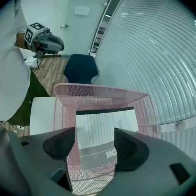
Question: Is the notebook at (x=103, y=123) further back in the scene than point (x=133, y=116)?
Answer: No

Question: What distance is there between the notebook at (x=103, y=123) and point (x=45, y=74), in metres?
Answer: I get 2.097m.

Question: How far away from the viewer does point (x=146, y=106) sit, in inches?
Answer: About 8.9in.

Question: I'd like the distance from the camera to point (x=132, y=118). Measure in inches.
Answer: I'd say 7.4in.

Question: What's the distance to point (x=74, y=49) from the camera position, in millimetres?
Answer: It's roughly 1377mm from the lens.

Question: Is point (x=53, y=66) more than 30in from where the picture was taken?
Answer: Yes

